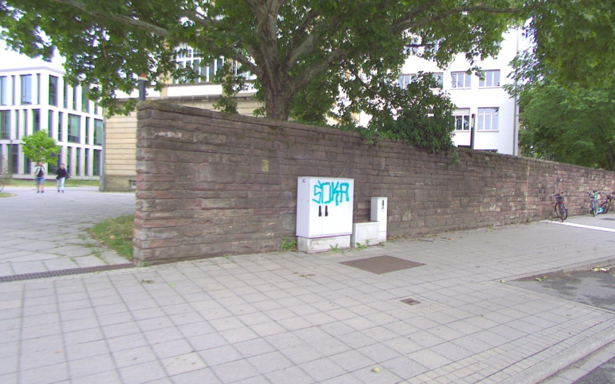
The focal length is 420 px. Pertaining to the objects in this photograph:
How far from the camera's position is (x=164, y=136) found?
6241mm

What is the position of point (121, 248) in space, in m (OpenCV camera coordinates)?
(-3.15, 0.92, 7.16)

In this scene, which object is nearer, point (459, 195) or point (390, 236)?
point (390, 236)

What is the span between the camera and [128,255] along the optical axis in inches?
260

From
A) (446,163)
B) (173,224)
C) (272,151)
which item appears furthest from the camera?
(446,163)

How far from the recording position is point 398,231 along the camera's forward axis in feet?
32.7

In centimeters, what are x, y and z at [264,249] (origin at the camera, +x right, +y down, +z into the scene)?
(-77, 99, 748)

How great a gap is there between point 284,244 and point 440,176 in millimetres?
5365

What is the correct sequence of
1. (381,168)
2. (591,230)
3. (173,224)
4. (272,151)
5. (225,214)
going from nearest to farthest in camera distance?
1. (173,224)
2. (225,214)
3. (272,151)
4. (381,168)
5. (591,230)

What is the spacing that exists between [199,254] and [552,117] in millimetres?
31505

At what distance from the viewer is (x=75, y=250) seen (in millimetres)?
6970

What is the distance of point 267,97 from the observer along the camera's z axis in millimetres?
11360

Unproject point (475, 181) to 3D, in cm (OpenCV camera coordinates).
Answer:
(500, -30, 1228)

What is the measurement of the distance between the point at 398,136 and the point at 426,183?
1.69m

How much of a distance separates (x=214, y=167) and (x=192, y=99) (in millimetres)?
20985

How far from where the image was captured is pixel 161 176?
20.5 feet

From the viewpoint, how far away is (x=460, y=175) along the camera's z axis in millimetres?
11668

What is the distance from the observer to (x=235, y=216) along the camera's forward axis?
23.3 feet

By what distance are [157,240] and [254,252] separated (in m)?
1.65

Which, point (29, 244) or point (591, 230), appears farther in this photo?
point (591, 230)

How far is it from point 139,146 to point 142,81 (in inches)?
70.5

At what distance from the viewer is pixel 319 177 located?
302 inches

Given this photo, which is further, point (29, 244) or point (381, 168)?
point (381, 168)
